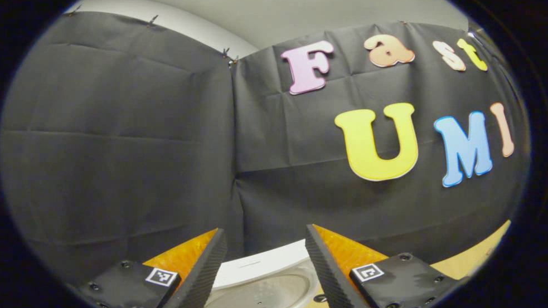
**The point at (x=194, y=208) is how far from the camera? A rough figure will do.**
0.67 metres.

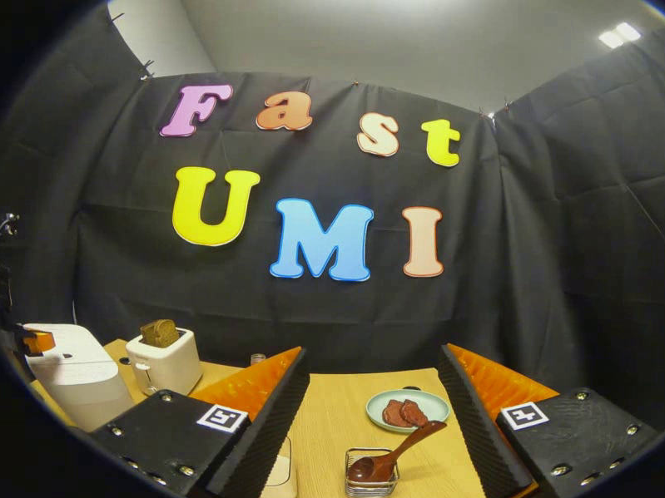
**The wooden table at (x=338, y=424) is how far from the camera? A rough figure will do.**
0.50 metres.

